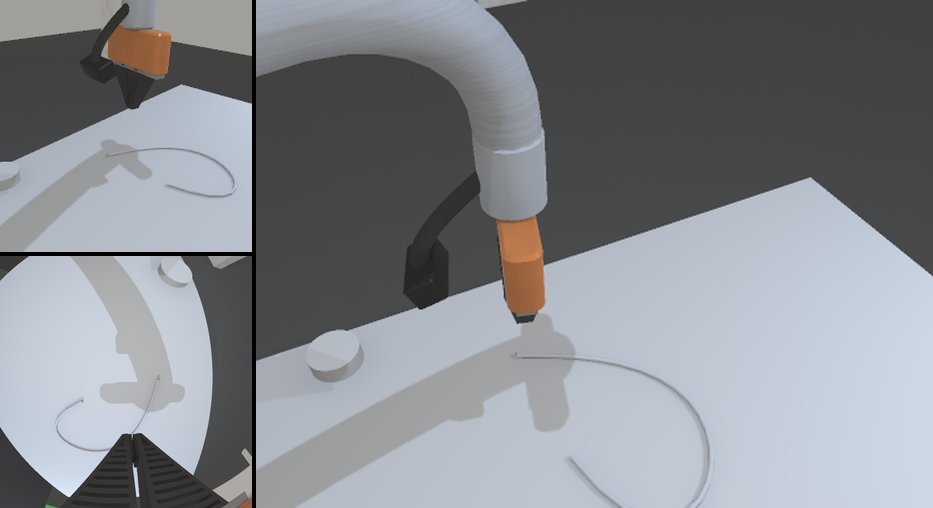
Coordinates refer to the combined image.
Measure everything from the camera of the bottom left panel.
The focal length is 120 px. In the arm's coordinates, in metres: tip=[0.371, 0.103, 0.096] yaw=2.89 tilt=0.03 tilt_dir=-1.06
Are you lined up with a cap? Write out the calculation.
Cap: pixel (173, 274)
Going straight down, the gripper lands at: (125, 385)
Gap right in the picture ≈ 0.078 m
Gap up in the picture ≈ 0.191 m
Picture right, in the arm's axes = (cos(yaw), sin(yaw)) = (cos(2.89), sin(2.89)) = (-0.969, 0.249)
Picture up, in the arm's axes = (-sin(yaw), cos(yaw)) = (-0.249, -0.969)
Move = gap right × picture right + gap up × picture up = 0.078 × (-0.969, 0.249) + 0.191 × (-0.249, -0.969) = (-0.123, -0.166) m
Target = tip + move = (0.371, 0.103) + (-0.123, -0.166) = (0.248, -0.063) m
Length of the move = √((-0.123)² + (-0.166)²) = 0.207 m
Lined up (within 0.02 m)? 0.207 ≥ 0.02, so no
